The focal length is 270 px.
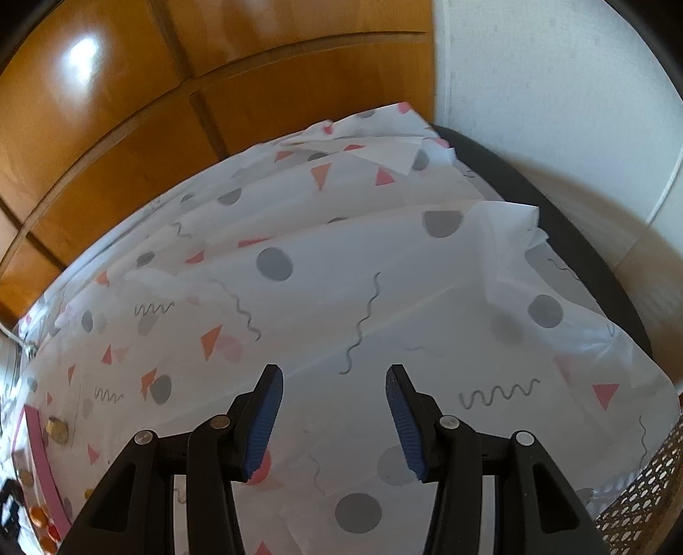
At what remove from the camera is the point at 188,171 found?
1.118ft

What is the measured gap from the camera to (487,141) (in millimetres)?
363

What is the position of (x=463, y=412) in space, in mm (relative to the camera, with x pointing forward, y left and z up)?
(158, -88, -94)

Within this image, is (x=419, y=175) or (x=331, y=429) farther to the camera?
(x=419, y=175)

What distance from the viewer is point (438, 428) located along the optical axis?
6.9 cm

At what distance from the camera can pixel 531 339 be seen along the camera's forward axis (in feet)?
0.577

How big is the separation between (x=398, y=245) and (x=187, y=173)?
0.344 m

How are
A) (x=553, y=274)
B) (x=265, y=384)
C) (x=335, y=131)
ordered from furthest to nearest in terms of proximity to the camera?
(x=335, y=131) → (x=553, y=274) → (x=265, y=384)

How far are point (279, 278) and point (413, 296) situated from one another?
111 millimetres

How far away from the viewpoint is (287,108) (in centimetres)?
33.9

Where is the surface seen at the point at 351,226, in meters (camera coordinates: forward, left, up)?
(0.202, -0.008, 0.039)

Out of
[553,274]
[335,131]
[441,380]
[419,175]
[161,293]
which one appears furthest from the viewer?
[335,131]

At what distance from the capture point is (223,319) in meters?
0.228

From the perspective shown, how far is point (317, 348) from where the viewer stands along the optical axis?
7.91 inches

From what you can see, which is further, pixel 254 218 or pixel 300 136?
pixel 300 136

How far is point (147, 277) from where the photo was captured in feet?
0.855

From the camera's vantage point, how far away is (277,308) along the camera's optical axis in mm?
226

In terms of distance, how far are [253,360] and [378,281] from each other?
4.74 inches

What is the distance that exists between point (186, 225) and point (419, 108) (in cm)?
43.9

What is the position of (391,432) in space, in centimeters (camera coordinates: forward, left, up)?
(15.9, -3.5, -10.5)

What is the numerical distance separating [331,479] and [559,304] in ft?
0.694

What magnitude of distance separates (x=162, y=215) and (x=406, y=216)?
34.1cm

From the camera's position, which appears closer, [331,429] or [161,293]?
[331,429]
